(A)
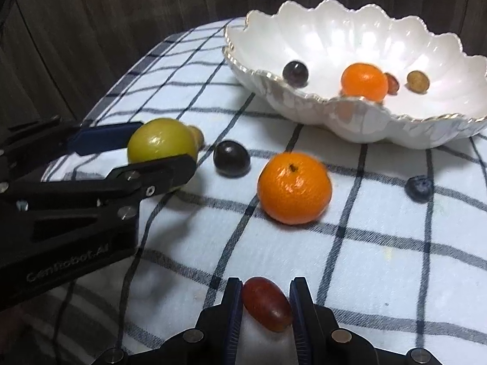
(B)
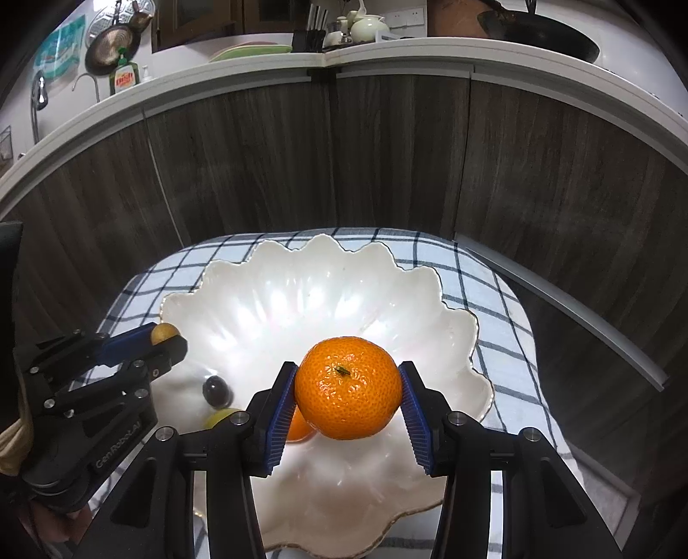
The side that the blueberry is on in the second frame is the left.
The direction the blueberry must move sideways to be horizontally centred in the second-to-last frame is left.
